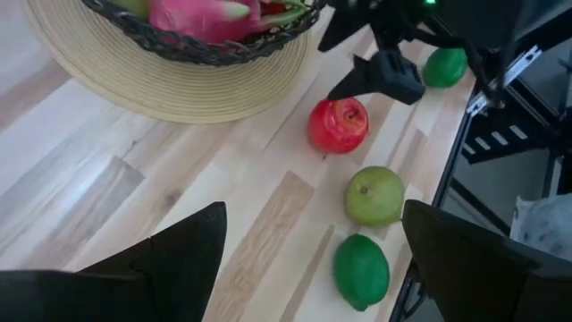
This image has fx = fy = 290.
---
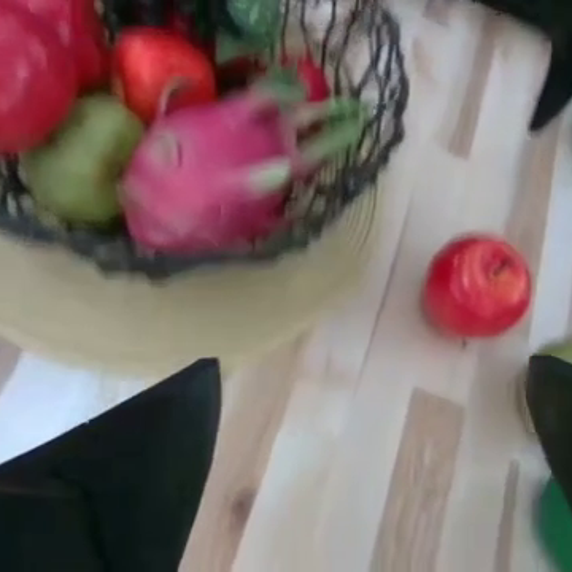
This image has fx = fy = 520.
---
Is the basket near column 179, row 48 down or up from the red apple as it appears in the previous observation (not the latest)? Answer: Up.
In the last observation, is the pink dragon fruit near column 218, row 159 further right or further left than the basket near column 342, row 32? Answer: Left.
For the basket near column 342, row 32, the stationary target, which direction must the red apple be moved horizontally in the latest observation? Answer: Left.
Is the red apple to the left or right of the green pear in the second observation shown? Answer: Right.
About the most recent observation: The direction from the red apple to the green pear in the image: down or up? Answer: Up.
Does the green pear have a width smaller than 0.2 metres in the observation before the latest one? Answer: Yes.
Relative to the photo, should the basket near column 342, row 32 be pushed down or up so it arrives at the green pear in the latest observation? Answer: Down.
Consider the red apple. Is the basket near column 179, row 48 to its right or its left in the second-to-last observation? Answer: Left.
